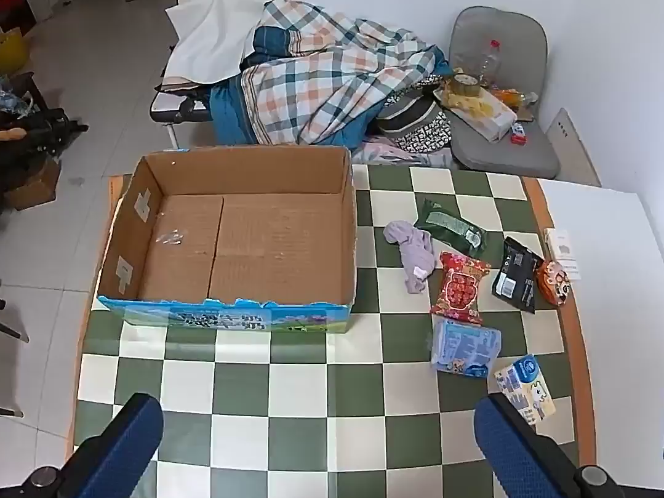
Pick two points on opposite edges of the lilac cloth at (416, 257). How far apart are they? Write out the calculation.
Actual size ≈ 10.0 cm
Opposite edges: (400, 220), (427, 281)
Size in pixels = √((427 − 400)² + (281 − 220)²) = 67 px
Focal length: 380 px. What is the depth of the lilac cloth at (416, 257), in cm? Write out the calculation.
Depth = focal length × actual size ÷ size in pixels = 380 × 10.0 ÷ 67 = 56.7 cm
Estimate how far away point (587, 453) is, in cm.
45.7
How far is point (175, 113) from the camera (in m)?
1.157
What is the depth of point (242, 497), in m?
0.447
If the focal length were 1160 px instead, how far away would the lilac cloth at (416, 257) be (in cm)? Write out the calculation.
Depth = focal length × actual size ÷ size in pixels = 1160 × 10.0 ÷ 67 = 173.1 cm
